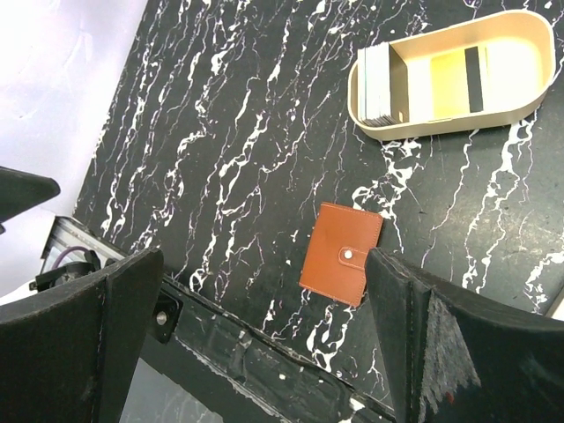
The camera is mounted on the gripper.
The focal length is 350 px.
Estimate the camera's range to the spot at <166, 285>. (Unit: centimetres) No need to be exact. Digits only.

54

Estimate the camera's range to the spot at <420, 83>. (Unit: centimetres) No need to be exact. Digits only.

39

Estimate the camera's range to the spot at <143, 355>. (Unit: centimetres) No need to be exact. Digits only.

54

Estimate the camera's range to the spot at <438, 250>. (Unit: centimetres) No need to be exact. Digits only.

36

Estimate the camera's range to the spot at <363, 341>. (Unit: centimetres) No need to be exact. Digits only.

38

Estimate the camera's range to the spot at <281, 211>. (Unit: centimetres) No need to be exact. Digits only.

46

